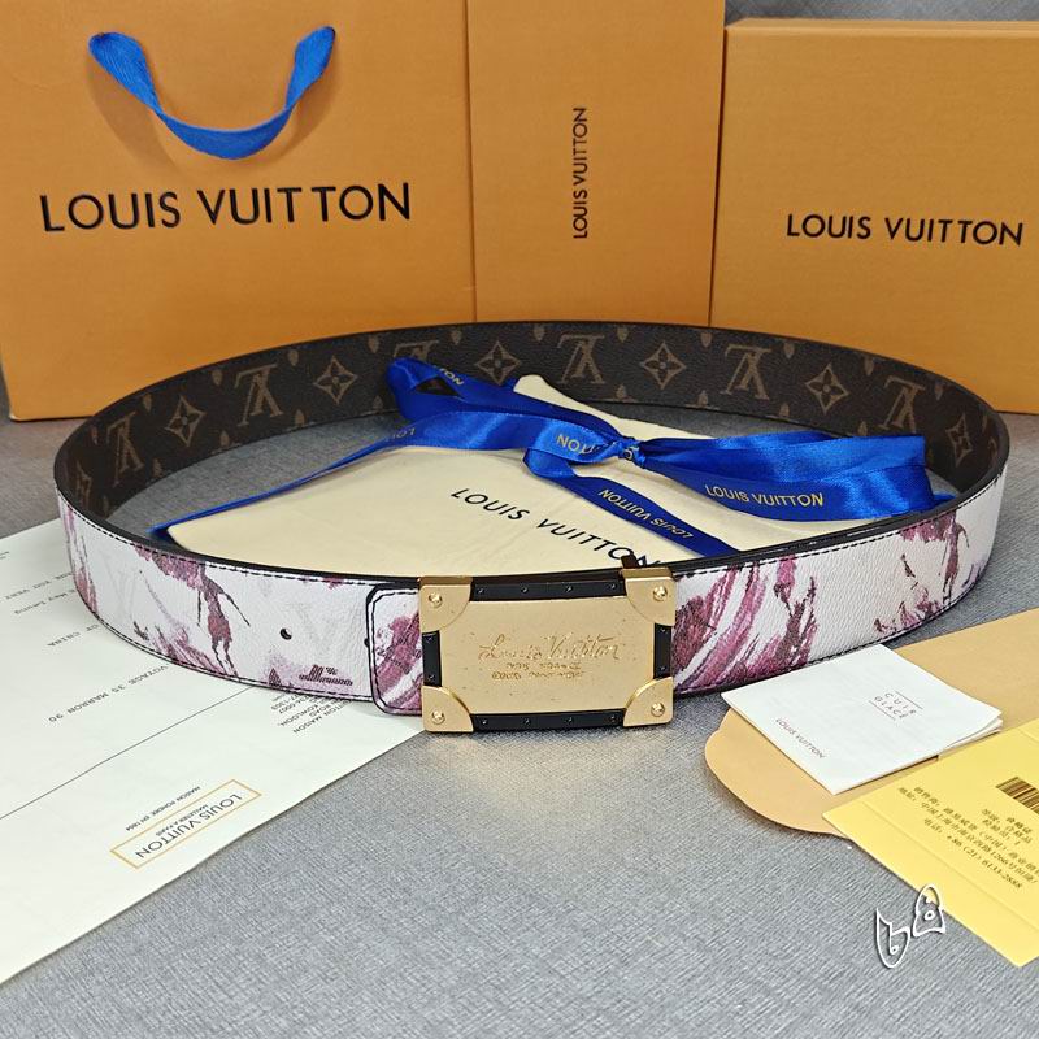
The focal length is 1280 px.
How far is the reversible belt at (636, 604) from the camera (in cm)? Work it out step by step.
Endpoints: (65, 527), (997, 527)
Actual size ≈ 35.7 cm
Apparent size = 997 - 65 = 932 px
Distance from the camera = focal length · actual size / apparent size = 1280 · 35.7 / 932 = 49.0 cm
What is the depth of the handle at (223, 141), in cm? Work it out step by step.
Endpoints: (87, 48), (336, 40)
Actual size ≈ 10.8 cm
Apparent size = √((336 - 87)² + (48 - 40)²) = 249 px
Distance from the camera = focal length · actual size / apparent size = 1280 · 10.8 / 249 = 55.5 cm
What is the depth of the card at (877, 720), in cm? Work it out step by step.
Endpoints: (722, 696), (1000, 725)
Actual size ≈ 8.1 cm
Apparent size = √((1000 - 722)² + (725 - 696)²) = 280 px
Distance from the camera = focal length · actual size / apparent size = 1280 · 8.1 / 280 = 37.0 cm
